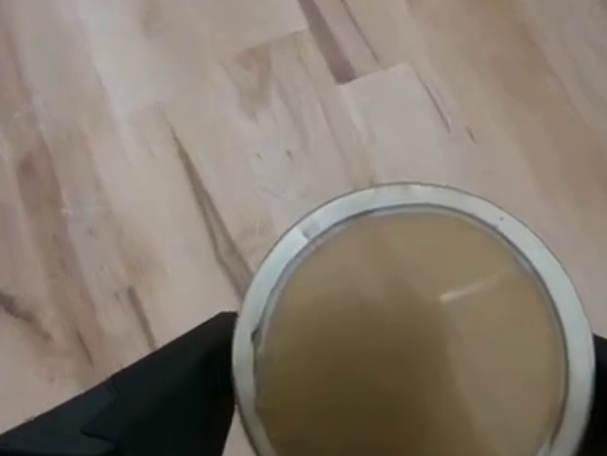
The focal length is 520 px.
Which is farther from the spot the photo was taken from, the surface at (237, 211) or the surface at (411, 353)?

the surface at (237, 211)

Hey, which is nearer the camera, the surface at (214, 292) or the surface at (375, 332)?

the surface at (375, 332)

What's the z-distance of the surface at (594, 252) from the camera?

193 millimeters

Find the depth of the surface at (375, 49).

224 millimeters

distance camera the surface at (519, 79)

215 millimeters

